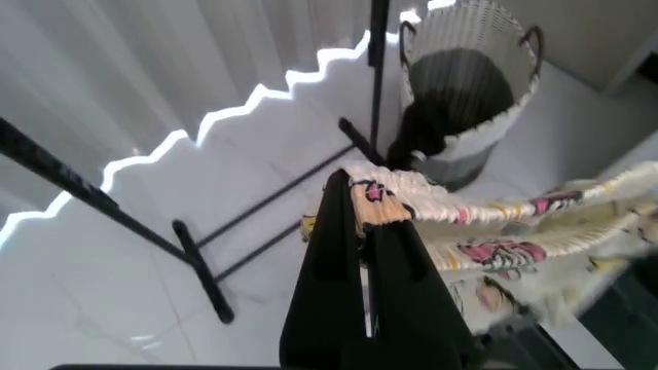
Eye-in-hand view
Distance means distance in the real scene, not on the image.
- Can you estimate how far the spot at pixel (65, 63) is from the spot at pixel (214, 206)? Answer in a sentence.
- The distance of the spot at pixel (214, 206) from the spot at pixel (65, 63) is about 60.4 cm.
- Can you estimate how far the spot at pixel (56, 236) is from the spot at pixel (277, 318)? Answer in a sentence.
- The distance of the spot at pixel (277, 318) from the spot at pixel (56, 236) is about 84.7 cm.
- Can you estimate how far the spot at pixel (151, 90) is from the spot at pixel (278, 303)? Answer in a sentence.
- The distance of the spot at pixel (278, 303) from the spot at pixel (151, 90) is about 84.2 cm.
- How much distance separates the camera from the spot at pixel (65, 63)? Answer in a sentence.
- Looking through the camera, the spot at pixel (65, 63) is about 94.4 cm away.
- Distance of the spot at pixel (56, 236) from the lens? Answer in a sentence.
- Relative to the camera, the spot at pixel (56, 236) sits at a depth of 116.1 cm.
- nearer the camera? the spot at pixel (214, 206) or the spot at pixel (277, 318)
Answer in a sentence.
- Depth-wise, of the spot at pixel (214, 206) and the spot at pixel (277, 318), the nearer is the spot at pixel (277, 318).
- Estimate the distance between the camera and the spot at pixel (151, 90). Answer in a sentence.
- The spot at pixel (151, 90) is at a depth of 115.6 cm.
